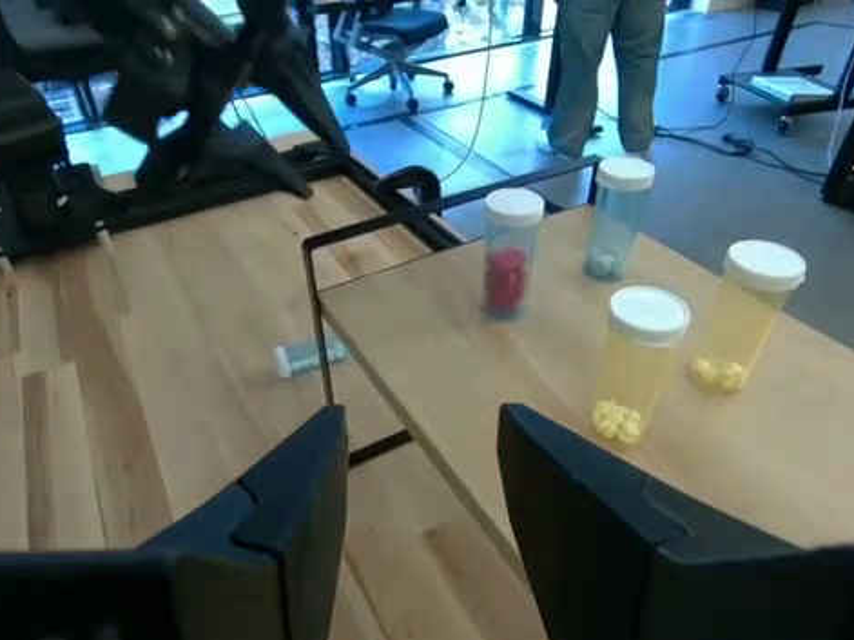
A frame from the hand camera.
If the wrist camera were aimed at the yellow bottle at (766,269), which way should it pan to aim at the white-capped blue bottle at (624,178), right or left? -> Left.
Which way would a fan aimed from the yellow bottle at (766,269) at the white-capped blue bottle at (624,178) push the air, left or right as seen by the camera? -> Left.
